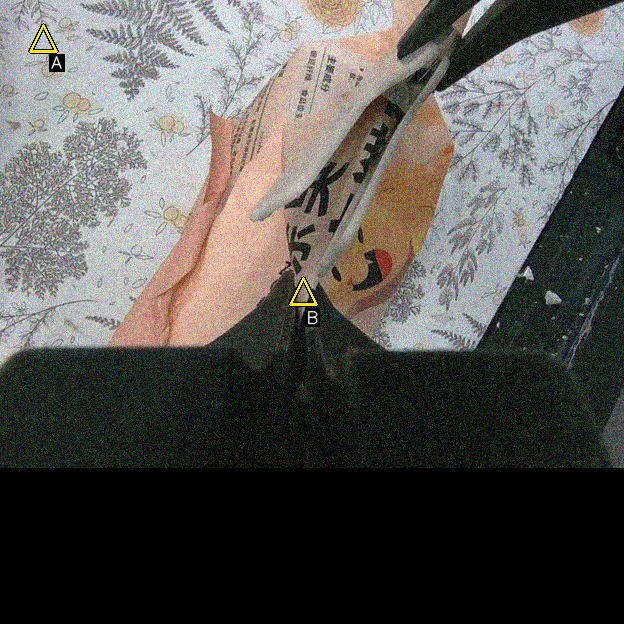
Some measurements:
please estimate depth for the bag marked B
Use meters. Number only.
0.118
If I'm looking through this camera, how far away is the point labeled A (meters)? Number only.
0.244
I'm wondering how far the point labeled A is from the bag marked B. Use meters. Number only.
0.255
